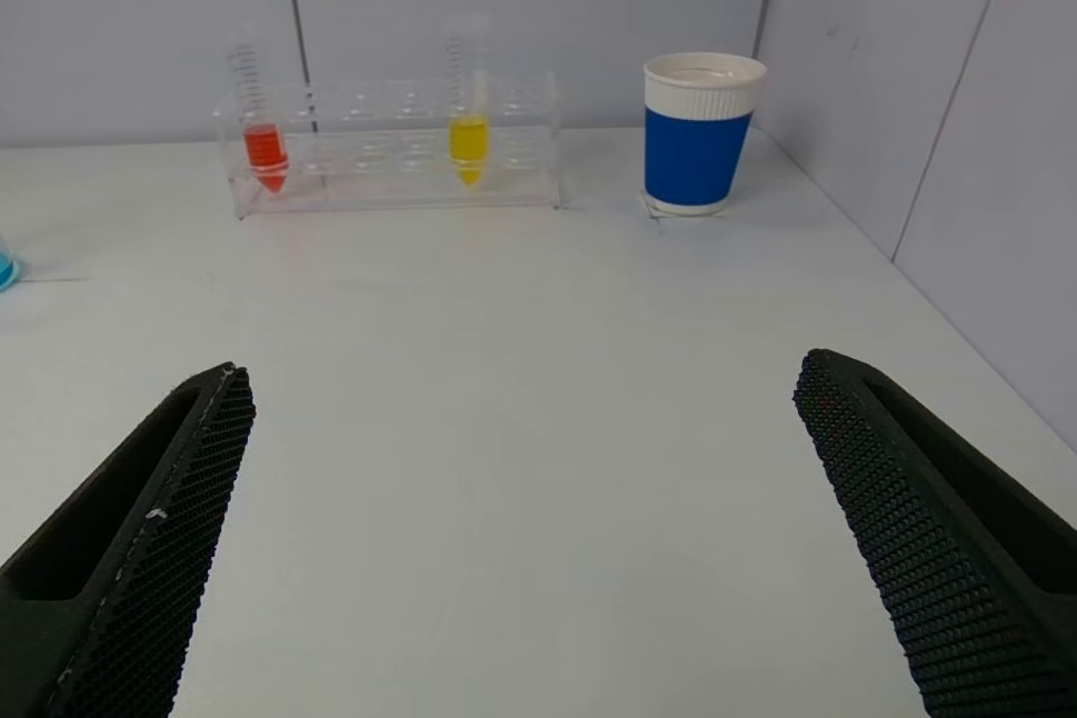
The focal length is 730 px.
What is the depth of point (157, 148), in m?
0.66
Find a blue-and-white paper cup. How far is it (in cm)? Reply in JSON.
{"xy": [702, 85], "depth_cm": 44.0}
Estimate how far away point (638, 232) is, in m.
0.48
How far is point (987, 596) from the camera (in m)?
0.08
